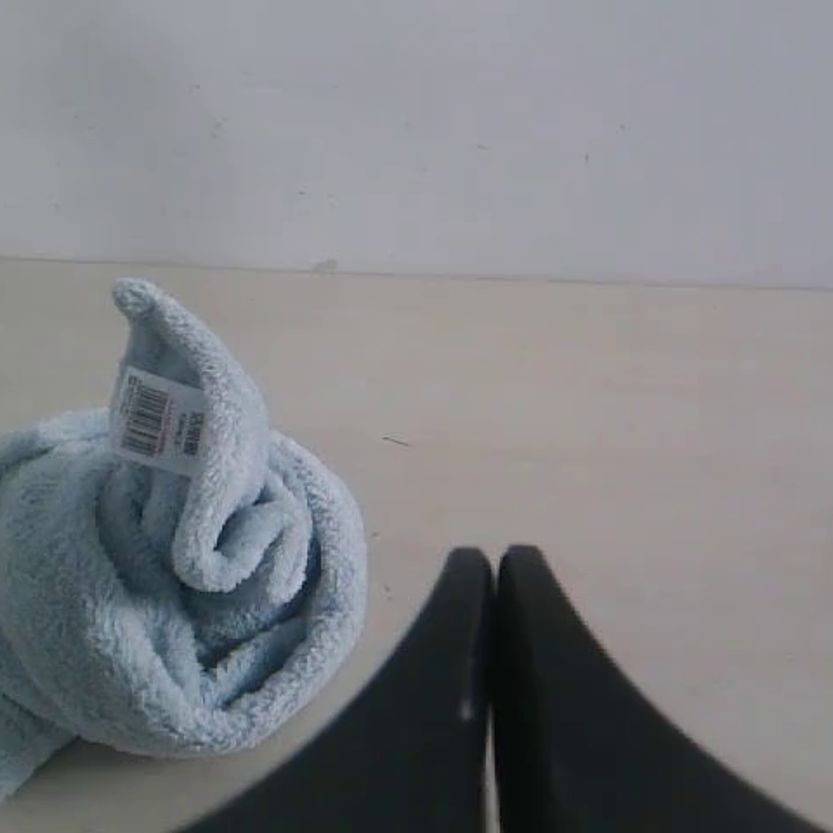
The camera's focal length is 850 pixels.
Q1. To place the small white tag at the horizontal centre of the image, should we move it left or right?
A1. right

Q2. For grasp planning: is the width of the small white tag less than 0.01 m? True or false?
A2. false

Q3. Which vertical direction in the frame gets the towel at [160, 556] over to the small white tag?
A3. up

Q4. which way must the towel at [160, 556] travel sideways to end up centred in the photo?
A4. right

